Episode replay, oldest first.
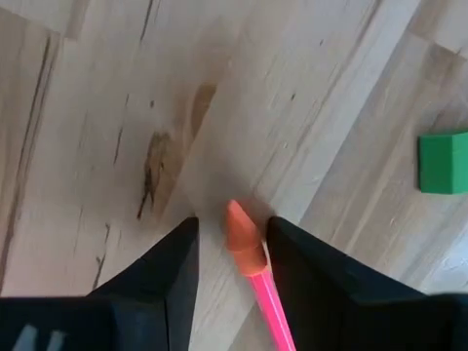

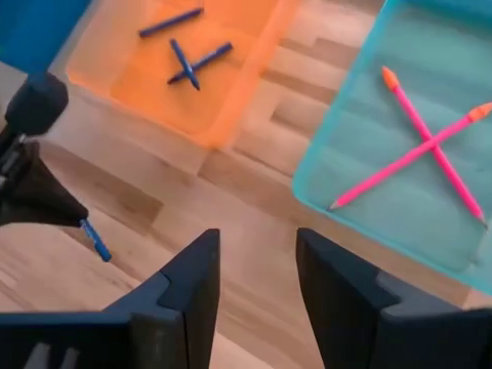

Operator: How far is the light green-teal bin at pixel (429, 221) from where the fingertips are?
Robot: 28.1 cm
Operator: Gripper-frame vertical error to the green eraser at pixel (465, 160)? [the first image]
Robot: up 2.7 cm
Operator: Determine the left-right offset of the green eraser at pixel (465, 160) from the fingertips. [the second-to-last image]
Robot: right 6.6 cm
